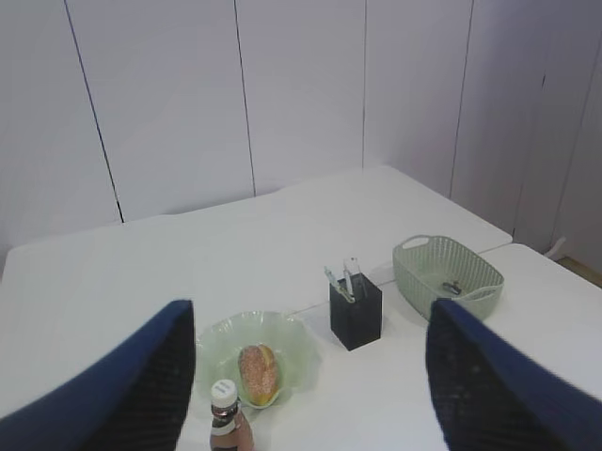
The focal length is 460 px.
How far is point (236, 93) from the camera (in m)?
1.320
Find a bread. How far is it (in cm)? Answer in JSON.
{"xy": [258, 366], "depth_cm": 75.1}
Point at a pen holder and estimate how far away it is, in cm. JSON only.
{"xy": [356, 323], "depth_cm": 83.3}
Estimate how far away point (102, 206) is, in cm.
130.7
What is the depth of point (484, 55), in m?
1.637
